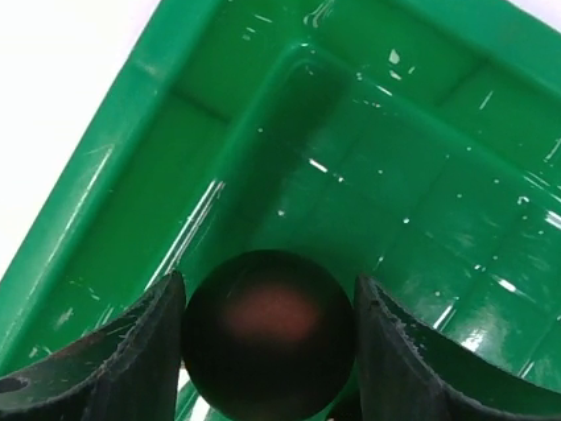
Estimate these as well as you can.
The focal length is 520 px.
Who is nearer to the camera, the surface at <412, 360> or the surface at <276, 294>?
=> Looks like the surface at <412, 360>.
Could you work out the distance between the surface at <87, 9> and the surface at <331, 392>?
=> They're about 0.140 m apart.
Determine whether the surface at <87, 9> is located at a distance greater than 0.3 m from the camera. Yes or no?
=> No
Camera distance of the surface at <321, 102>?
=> Maybe 0.159 m.
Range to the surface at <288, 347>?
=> Somewhere near 0.125 m.
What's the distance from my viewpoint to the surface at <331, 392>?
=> It's roughly 0.131 m from the lens.
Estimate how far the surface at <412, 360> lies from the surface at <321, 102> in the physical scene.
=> Estimated: 0.093 m.
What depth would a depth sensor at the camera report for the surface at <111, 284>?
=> I'd estimate 0.145 m.
